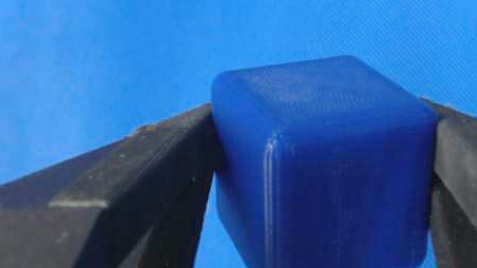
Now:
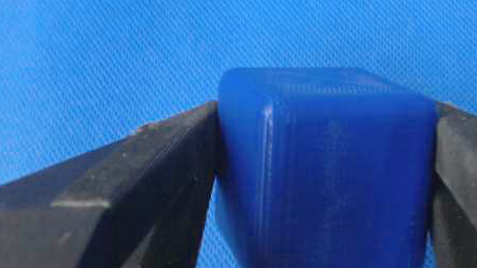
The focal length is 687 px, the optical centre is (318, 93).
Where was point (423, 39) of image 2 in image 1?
[412, 29]
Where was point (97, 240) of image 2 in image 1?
on the gripper
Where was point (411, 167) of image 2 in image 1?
moved
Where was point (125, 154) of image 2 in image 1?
on the gripper
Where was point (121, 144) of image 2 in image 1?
on the gripper
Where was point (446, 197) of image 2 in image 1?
on the gripper
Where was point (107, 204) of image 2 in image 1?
on the gripper
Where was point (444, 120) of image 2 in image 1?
on the gripper
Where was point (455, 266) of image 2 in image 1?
on the gripper
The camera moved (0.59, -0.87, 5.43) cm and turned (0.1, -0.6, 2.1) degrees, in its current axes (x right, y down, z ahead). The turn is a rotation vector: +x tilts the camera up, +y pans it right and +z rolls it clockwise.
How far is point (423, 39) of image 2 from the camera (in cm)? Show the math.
Match in image 1: (412, 29)
Lens distortion: small
With the camera's turn undone = (412, 29) rotated by (-0.1, 0.6, -2.1) degrees = (417, 27)
Disparity in y = 27 − 39 = -12 px
Pixels from centre = 27 − 93 = -66 px
Depth = (focal length × move down − pixels from centre × move ahead) / disparity = (687 × (-0.87) − (-66) × 5.43) / (-12) = (-597.69 − (-358.38)) / (-12) = -239.31 / (-12) = 19.9 cm
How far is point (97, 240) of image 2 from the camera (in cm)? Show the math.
Match in image 1: it moves with the camera, so can't triangulate
Depth ≈ 8.5 cm
